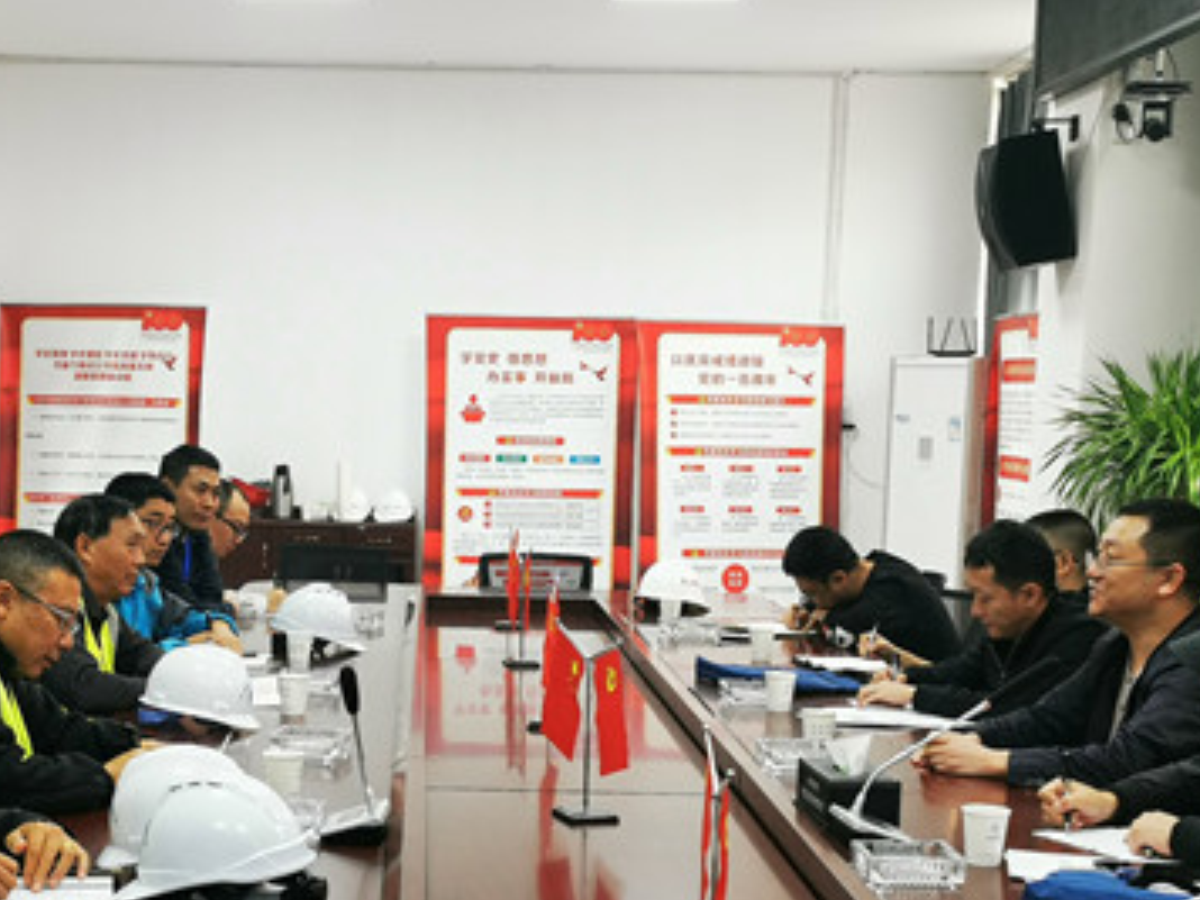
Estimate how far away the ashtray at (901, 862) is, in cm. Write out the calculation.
Opposite edges: (852, 864), (965, 865)
True size across the view ~ 16.7 cm
Size in pixels = sqrt((965 - 852)**2 + (865 - 864)**2) = 113 px
Focal length ~ 2120 px
Distance = focal length * true size / size in pixels = 2120 * 16.7 / 113 = 313.3 cm
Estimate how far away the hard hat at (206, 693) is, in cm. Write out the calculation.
Opposite edges: (142, 694), (253, 695)
True size across the view ~ 23.1 cm
Size in pixels = sqrt((253 - 142)**2 + (695 - 694)**2) = 111 px
Distance = focal length * true size / size in pixels = 2120 * 23.1 / 111 = 441.2 cm
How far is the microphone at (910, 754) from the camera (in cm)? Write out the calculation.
Opposite edges: (854, 829), (986, 700)
True size across the view ~ 28.2 cm
Size in pixels = sqrt((986 - 854)**2 + (829 - 700)**2) = 185 px
Distance = focal length * true size / size in pixels = 2120 * 28.2 / 185 = 323.2 cm
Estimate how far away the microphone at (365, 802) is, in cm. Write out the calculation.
Opposite edges: (351, 661), (336, 846)
True size across the view ~ 29.5 cm
Size in pixels = sqrt((351 - 336)**2 + (846 - 661)**2) = 186 px
Distance = focal length * true size / size in pixels = 2120 * 29.5 / 186 = 336.2 cm
